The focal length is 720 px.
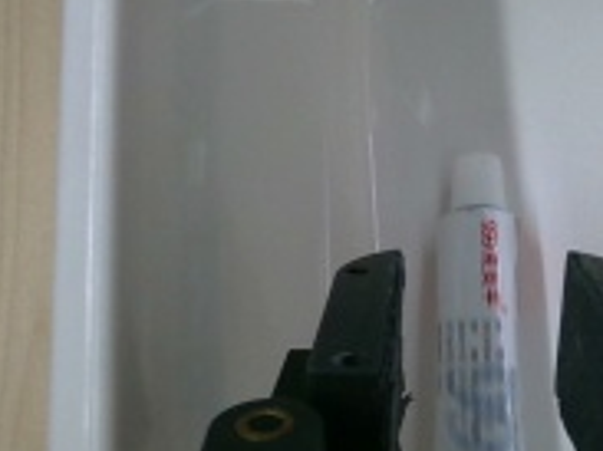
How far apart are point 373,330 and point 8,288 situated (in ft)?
0.638

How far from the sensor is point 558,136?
8.04 inches

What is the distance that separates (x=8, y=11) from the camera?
0.273 meters

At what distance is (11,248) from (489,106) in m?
0.159

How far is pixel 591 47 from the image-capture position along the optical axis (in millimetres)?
209

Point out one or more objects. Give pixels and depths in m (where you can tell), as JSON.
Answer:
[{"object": "bin", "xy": [205, 110]}, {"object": "white toothpaste tube", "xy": [479, 357], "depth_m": 0.171}]

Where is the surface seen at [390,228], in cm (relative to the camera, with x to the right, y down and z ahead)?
(2.7, 0.1, 21.0)

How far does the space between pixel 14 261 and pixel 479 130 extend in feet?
0.505

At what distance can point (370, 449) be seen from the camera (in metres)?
0.070

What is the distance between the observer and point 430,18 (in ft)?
0.738

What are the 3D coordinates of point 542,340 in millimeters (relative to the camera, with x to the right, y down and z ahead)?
(66, 32, 189)

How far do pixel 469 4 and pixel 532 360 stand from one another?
112 millimetres

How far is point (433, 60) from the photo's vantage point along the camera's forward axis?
0.724 feet

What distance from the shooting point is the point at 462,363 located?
0.171m

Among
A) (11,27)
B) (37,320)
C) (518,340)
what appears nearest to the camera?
(518,340)

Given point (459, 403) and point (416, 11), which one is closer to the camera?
point (459, 403)

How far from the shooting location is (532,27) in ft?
0.707

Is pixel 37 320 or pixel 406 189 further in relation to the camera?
pixel 37 320
